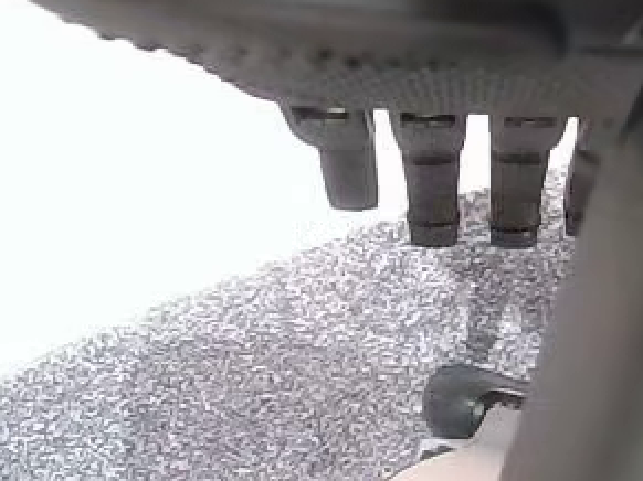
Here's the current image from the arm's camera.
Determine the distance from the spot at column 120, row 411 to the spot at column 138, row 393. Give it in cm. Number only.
1.9
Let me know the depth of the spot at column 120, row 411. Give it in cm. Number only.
55.3
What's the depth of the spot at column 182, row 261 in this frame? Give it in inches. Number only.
21.8
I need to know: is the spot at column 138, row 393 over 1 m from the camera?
nope
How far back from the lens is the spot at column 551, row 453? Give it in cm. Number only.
7.0
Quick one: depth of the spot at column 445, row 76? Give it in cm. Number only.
7.6
